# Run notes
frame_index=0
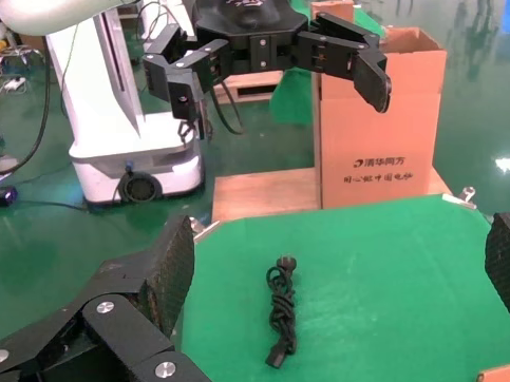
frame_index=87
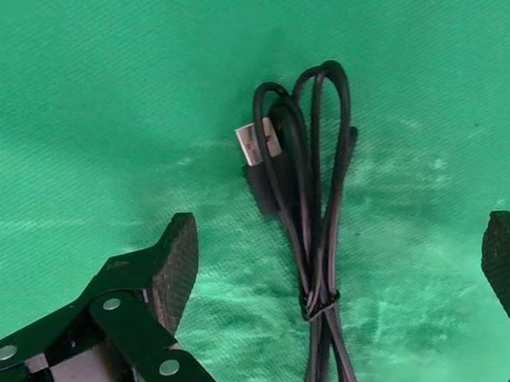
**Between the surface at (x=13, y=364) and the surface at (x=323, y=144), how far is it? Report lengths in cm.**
11 cm

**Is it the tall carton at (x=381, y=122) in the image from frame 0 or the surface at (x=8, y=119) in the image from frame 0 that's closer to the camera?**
the tall carton at (x=381, y=122) in the image from frame 0

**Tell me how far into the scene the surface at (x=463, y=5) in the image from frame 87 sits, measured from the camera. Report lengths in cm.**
14 cm

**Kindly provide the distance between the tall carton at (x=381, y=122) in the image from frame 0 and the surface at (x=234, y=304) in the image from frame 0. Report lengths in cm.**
102 cm

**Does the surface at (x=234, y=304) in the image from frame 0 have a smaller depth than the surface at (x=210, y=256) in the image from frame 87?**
nope

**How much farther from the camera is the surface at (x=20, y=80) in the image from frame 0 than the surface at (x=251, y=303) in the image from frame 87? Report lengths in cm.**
398 cm

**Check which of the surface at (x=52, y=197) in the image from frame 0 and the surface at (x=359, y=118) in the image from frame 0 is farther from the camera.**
the surface at (x=52, y=197) in the image from frame 0

